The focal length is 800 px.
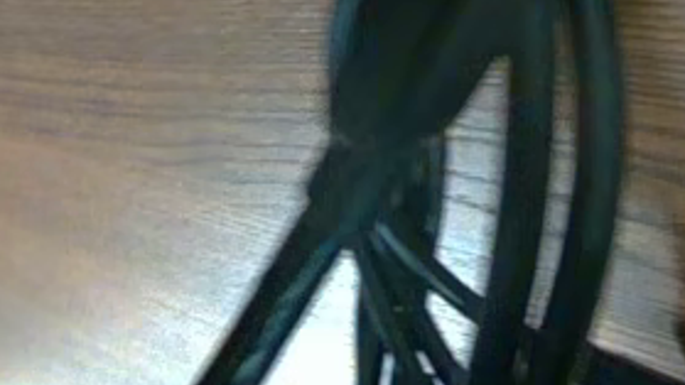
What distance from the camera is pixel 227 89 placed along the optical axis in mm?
256

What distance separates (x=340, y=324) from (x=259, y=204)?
0.047 metres

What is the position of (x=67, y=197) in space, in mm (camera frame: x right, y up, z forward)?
(-113, -3, 352)

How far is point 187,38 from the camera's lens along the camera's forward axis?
261 mm

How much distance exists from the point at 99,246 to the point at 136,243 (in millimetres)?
30

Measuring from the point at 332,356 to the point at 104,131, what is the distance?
125 mm

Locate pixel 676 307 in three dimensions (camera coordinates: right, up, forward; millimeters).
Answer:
(75, -26, 170)

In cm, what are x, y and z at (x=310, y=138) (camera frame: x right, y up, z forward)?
(-0.8, 1.5, 23.6)

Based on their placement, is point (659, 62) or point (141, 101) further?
point (141, 101)

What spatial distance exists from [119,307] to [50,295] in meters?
0.062

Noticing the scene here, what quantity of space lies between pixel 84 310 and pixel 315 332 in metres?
0.158

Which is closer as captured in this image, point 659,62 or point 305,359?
point 659,62

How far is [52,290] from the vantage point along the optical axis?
394mm

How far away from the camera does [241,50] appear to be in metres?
0.244

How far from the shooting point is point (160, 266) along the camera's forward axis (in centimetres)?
31.9

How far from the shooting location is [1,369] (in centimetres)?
48.6

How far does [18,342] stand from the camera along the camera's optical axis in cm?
45.2

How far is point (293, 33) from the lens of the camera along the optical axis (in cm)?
22.7

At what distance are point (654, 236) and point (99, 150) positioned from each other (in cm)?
22.2

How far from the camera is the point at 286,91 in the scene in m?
0.237
